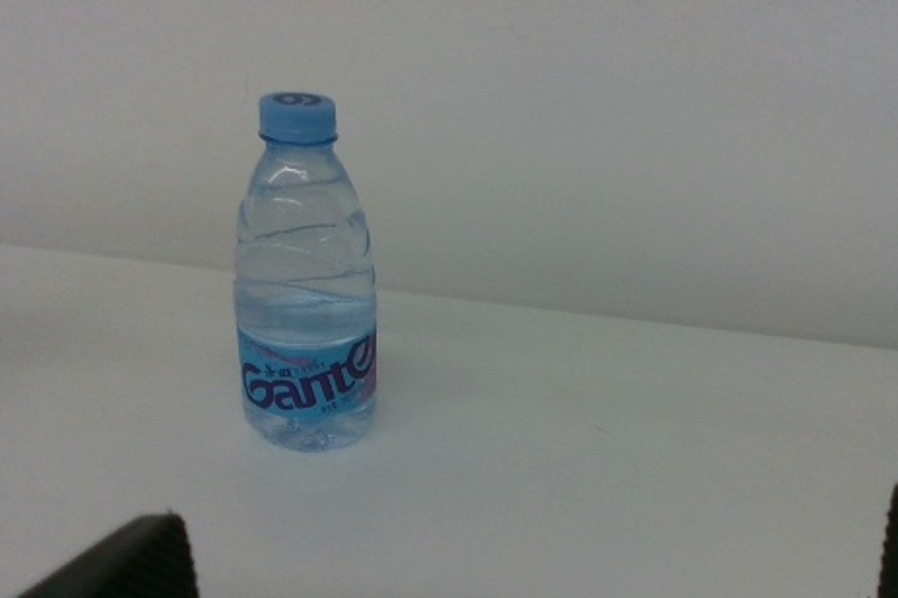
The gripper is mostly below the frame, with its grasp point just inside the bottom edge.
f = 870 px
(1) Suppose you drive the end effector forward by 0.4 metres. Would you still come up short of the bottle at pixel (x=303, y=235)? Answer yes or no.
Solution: No
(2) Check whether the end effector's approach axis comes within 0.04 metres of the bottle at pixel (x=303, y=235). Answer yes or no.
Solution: No
